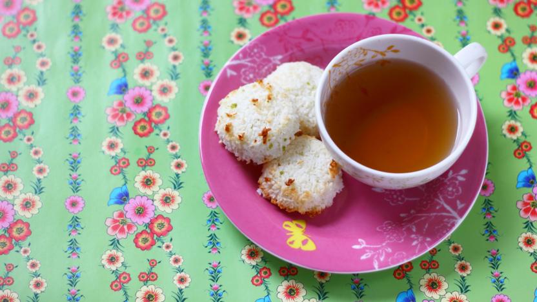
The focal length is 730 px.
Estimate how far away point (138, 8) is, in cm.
55.1
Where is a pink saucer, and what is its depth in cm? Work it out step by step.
Pixel: (358, 204)
Endpoints: (226, 63), (422, 253)
Size in the image = √((422 - 226)² + (253 - 63)²) = 273 px
True size ≈ 17.1 cm
Depth = focal length · true size / size in the image = 730 · 17.1 / 273 = 45.7 cm
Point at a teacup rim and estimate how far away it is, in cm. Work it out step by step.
Pixel: (409, 174)
Endpoints: (315, 98), (475, 124)
Size in the image = √((475 - 315)² + (124 - 98)²) = 162 px
True size ≈ 9.4 cm
Depth = focal length · true size / size in the image = 730 · 9.4 / 162 = 42.4 cm
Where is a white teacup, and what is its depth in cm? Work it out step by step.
Pixel: (421, 56)
Endpoints: (325, 144), (485, 52)
Size in the image = √((485 - 325)² + (144 - 52)²) = 185 px
True size ≈ 11.2 cm
Depth = focal length · true size / size in the image = 730 · 11.2 / 185 = 44.2 cm
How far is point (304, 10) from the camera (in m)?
0.538
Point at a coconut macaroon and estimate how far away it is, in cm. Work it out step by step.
Pixel: (256, 122)
Endpoints: (220, 100), (288, 143)
Size in the image = √((288 - 220)² + (143 - 100)²) = 80 px
True size ≈ 5.0 cm
Depth = focal length · true size / size in the image = 730 · 5.0 / 80 = 45.6 cm
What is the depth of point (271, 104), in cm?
45.1
